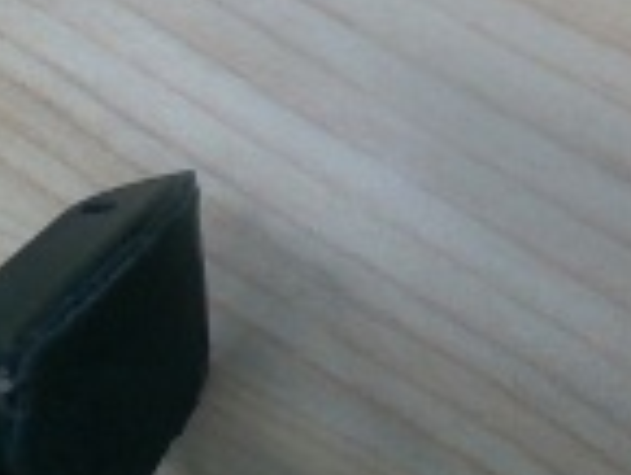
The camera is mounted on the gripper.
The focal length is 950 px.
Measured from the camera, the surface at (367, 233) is 123 mm away.
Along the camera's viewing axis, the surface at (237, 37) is 138 mm out.
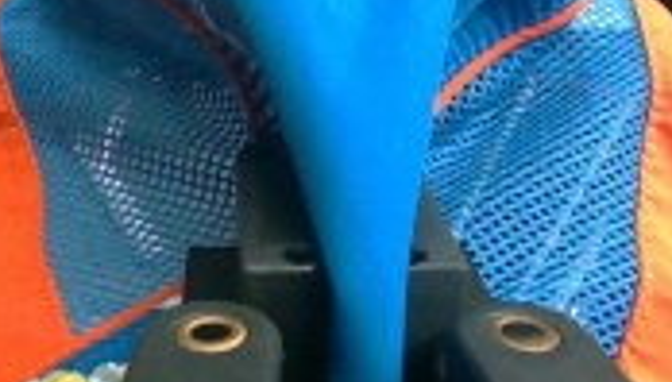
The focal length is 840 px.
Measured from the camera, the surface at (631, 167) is 123 mm away.
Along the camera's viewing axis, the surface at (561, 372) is 72 mm out.
